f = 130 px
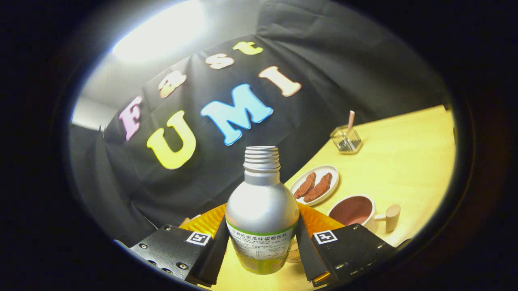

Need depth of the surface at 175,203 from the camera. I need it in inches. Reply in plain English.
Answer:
The camera depth at the surface at 175,203 is 23.1 inches.
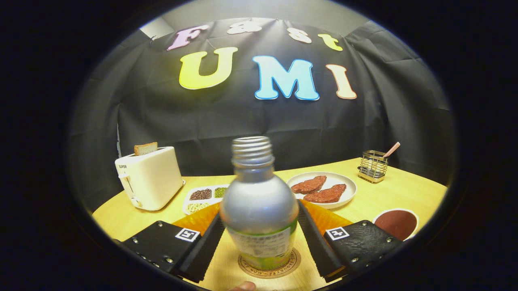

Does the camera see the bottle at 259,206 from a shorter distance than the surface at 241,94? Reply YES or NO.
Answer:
YES.
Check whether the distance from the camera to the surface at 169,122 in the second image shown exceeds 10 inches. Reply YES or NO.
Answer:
YES.
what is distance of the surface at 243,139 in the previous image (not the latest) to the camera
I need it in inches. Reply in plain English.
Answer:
The distance from the camera to the surface at 243,139 in the previous image (not the latest) is 26.9 inches.
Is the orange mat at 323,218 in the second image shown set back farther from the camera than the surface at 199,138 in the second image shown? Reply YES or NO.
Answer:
NO.
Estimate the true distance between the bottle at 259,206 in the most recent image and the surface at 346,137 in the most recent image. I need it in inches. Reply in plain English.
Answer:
Measured point to point, the bottle at 259,206 in the most recent image and the surface at 346,137 in the most recent image are 29.6 inches apart.
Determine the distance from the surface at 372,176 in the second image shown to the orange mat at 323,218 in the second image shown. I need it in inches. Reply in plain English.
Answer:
In the real scene, the surface at 372,176 in the second image shown and the orange mat at 323,218 in the second image shown are separated by 15.4 inches, point to point.
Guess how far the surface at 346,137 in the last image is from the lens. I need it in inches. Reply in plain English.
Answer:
Along the camera's viewing axis, the surface at 346,137 in the last image is 25.6 inches out.
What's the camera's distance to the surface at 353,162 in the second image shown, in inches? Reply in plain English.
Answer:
From where the picture was taken, the surface at 353,162 in the second image shown is about 21.9 inches away.
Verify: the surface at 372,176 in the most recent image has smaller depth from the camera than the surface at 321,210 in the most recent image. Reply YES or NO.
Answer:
NO.
